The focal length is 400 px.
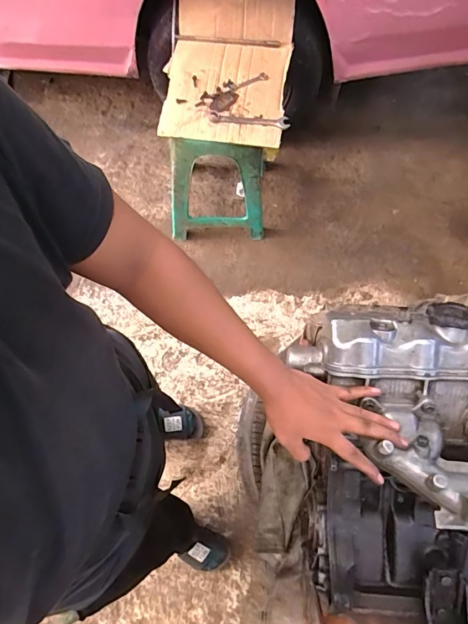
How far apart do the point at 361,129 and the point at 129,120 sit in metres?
0.884

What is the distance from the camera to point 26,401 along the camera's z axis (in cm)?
23.2

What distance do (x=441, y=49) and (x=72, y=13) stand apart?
1030mm

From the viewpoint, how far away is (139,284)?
410 millimetres

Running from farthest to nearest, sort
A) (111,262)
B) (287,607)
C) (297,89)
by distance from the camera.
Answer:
1. (297,89)
2. (287,607)
3. (111,262)

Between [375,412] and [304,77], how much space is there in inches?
43.55

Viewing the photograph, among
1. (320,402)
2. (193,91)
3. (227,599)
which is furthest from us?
(227,599)

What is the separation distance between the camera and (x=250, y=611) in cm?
116.3

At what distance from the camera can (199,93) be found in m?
1.034

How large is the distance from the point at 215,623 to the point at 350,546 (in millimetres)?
879

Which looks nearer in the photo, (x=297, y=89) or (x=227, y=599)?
(x=227, y=599)

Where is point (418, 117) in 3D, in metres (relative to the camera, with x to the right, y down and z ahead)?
(0.687, -0.725, 1.506)

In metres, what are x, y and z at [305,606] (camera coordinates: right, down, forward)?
(0.118, 0.486, 0.663)

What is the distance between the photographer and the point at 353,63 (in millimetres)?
1138

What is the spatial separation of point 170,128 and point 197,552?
3.808ft

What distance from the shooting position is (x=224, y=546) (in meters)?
1.190

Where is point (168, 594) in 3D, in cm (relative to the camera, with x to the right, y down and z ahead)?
(-19.1, 82.8, 117.3)

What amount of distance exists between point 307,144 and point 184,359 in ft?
3.010

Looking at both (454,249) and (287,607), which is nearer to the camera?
(287,607)

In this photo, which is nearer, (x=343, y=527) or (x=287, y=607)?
(x=343, y=527)

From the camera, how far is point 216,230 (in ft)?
4.687

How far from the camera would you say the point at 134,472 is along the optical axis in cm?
40.8

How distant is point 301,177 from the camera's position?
1.498 meters
